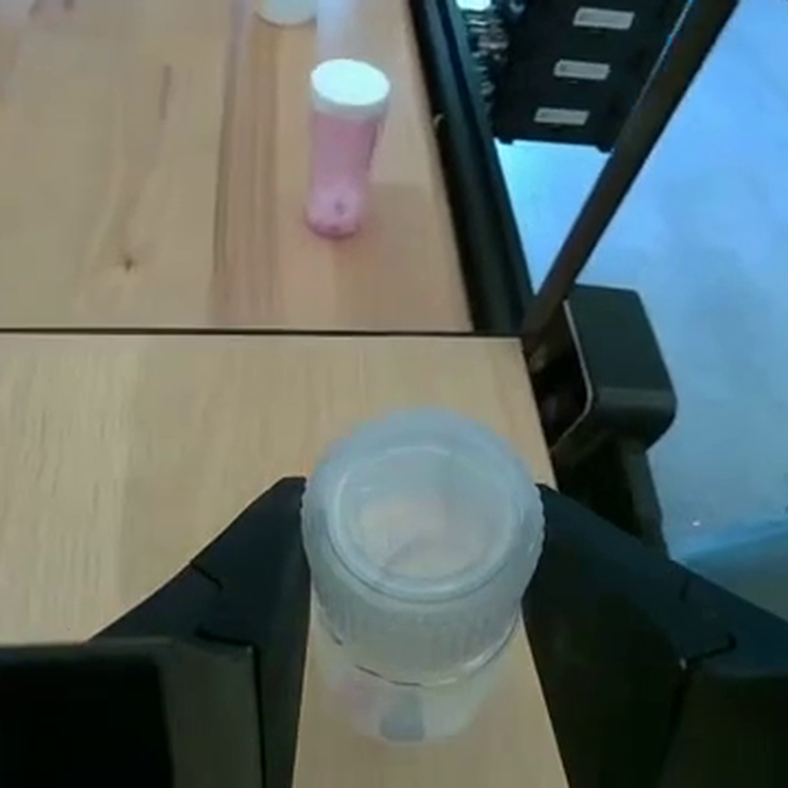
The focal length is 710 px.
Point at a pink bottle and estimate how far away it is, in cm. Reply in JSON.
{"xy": [349, 86], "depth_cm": 23.7}
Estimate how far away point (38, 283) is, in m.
0.25
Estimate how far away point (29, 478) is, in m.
0.16
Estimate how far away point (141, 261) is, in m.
0.26
